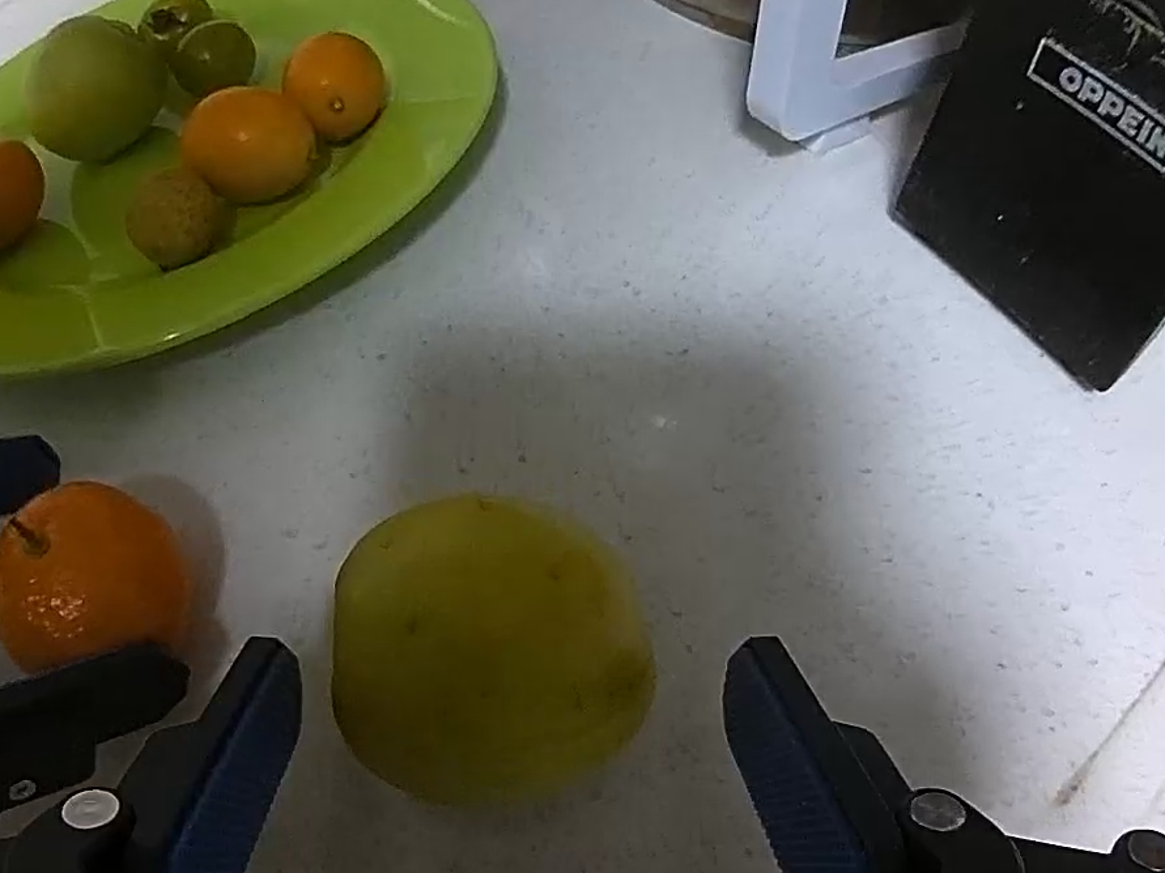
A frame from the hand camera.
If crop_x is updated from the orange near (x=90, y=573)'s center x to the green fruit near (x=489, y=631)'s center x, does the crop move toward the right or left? Right
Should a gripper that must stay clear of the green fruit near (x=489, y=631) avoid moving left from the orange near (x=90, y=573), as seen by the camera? No
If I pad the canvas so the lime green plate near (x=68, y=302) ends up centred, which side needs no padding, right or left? Right
